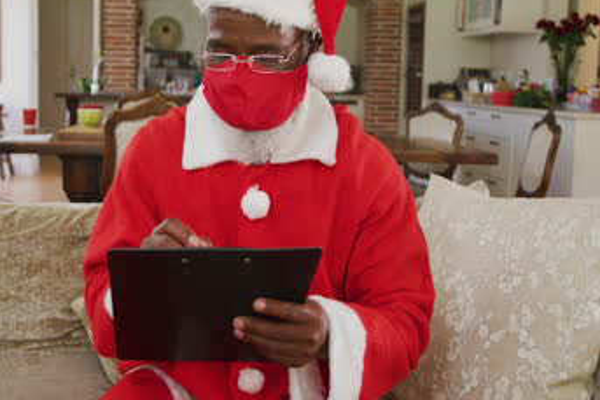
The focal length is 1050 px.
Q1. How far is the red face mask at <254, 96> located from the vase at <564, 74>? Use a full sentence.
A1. Taking depth into account, the red face mask at <254, 96> and the vase at <564, 74> are 3.32 meters apart.

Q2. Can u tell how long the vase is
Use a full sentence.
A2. Based on the photo, the length of the vase is estimated at 0.22 meters.

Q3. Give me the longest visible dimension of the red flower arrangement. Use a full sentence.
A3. A ruler laid along the red flower arrangement would read about 0.35 meters.

